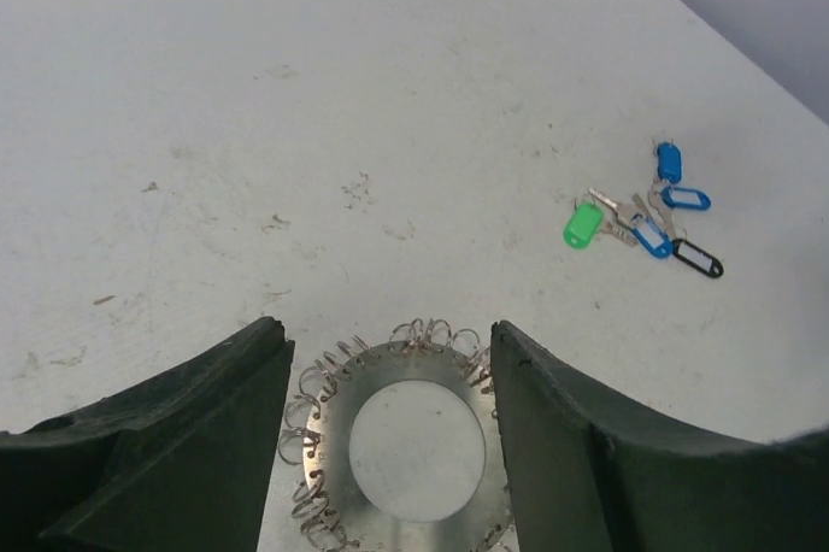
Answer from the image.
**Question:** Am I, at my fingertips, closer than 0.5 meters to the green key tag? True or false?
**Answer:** true

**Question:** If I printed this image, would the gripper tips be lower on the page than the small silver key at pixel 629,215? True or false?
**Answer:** True.

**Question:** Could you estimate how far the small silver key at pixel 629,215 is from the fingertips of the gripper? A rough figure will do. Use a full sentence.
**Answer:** From the fingertips, the distance to the small silver key at pixel 629,215 comes to 0.36 meters.

